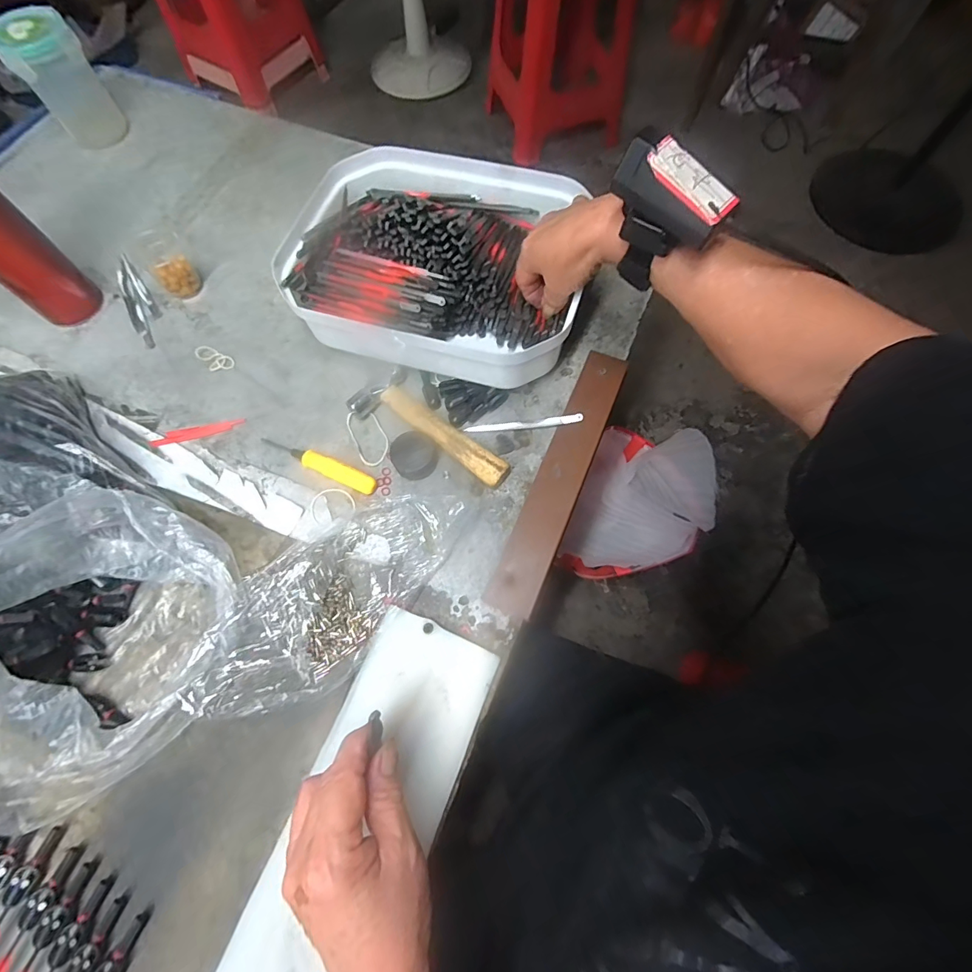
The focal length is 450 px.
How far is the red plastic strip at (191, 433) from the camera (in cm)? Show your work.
Opposite edges: (149, 441), (242, 425)
Actual span across the view: about 8.7 cm
Apparent span = sqrt((242 - 149)^2 + (441 - 425)^2) = 94 px
Depth = focal length * actual span / apparent span = 450 * 8.7 / 94 = 41.6 cm
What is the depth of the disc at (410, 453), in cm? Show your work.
Opposite edges: (388, 455), (439, 455)
Actual span across the view: about 4.5 cm
Apparent span = 439 - 388 = 51 px
Depth = focal length * actual span / apparent span = 450 * 4.5 / 51 = 39.7 cm
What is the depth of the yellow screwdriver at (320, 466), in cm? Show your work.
Opposite edges: (263, 438), (375, 492)
Actual span across the view: about 11.0 cm
Apparent span = sqrt((375 - 263)^2 + (492 - 438)^2) = 124 px
Depth = focal length * actual span / apparent span = 450 * 11.0 / 124 = 39.9 cm
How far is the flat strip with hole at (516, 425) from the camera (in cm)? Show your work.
Opposite edges: (464, 432), (583, 418)
Actual span across the view: about 10.7 cm
Apparent span = sqrt((583 - 464)^2 + (432 - 418)^2) = 120 px
Depth = focal length * actual span / apparent span = 450 * 10.7 / 120 = 40.1 cm
